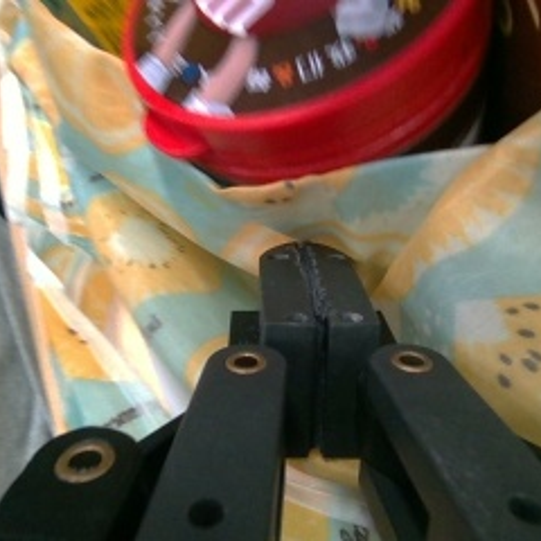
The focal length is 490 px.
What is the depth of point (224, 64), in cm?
7.6
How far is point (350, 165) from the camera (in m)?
0.08
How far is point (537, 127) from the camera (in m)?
0.07
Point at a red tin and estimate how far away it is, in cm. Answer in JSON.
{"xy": [341, 95], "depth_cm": 6.8}
